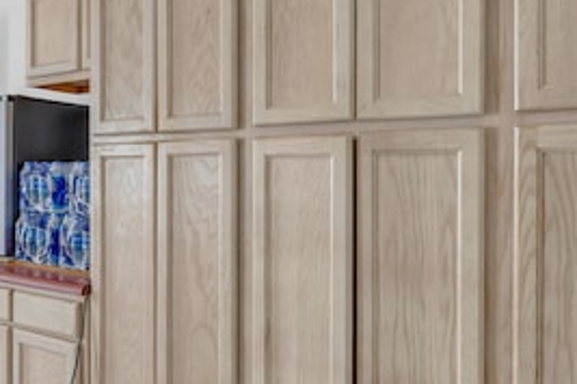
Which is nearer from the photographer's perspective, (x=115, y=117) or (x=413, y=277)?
(x=413, y=277)

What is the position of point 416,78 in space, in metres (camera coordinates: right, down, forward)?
(0.30, -0.28, 1.54)

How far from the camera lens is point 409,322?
5.17 feet

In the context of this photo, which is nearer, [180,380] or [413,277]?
[413,277]

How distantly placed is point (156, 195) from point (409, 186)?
82cm

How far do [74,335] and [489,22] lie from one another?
5.57 ft

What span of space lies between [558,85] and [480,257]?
42 centimetres

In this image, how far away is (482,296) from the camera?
1.48 m

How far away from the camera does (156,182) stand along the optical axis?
1.94m

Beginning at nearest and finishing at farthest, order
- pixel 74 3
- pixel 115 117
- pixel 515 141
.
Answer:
1. pixel 515 141
2. pixel 115 117
3. pixel 74 3

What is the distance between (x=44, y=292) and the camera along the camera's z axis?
87.1 inches

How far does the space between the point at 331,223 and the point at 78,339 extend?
110 cm

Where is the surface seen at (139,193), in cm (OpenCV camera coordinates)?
(-51, 0, 199)

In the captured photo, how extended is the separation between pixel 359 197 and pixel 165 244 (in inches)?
26.5

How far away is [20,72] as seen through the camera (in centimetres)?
333

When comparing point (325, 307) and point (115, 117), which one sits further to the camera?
point (115, 117)

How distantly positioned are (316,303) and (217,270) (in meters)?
0.34

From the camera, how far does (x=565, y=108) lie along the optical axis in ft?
4.56

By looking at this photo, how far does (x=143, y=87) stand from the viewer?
196cm

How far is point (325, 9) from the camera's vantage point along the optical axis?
1.65 metres

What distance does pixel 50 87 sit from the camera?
295 cm

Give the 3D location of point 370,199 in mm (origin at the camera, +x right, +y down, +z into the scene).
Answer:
(201, 18, 1610)

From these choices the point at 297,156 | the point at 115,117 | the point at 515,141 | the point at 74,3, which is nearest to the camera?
the point at 515,141
